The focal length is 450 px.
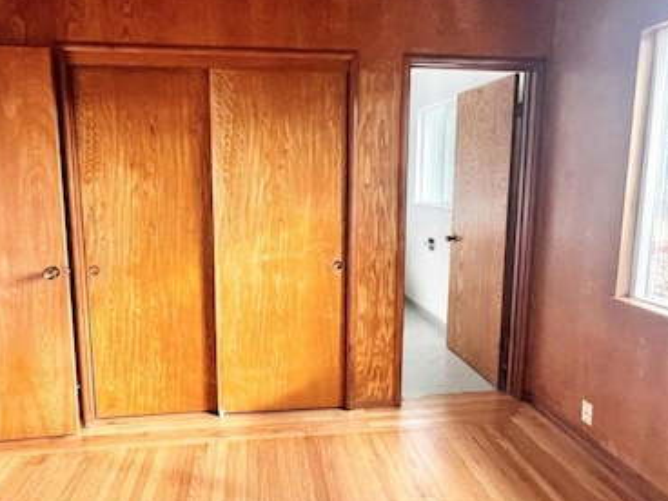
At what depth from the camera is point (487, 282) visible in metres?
2.81

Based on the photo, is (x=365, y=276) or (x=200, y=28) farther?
(x=365, y=276)

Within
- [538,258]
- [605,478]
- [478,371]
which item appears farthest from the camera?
[478,371]

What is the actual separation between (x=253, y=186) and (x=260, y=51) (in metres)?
0.64

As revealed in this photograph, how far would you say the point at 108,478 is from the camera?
74.3 inches

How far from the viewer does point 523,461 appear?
2.10m

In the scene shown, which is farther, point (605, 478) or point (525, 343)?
point (525, 343)

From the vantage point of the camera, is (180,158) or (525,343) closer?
(180,158)

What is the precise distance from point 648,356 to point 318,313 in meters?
1.44

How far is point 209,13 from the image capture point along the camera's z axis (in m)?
2.01

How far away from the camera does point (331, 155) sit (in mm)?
2272

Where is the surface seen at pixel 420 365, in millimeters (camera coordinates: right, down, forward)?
(564, 771, 3108)

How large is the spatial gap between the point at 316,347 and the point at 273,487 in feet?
2.46

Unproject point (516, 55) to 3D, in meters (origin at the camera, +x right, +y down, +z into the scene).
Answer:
(0.92, -1.00, 2.33)

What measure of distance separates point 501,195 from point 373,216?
0.81m

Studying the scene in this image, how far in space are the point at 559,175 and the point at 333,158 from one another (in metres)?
1.15

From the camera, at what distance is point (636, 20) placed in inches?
74.1

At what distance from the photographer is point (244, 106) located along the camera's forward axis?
2.15m

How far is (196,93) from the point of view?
2110mm

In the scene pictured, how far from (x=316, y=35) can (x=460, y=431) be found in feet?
6.82

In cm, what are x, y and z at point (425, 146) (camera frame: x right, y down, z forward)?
(82, -97, 417)

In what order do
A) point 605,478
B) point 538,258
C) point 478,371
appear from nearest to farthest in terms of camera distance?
point 605,478, point 538,258, point 478,371

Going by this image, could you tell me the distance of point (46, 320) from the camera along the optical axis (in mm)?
2030
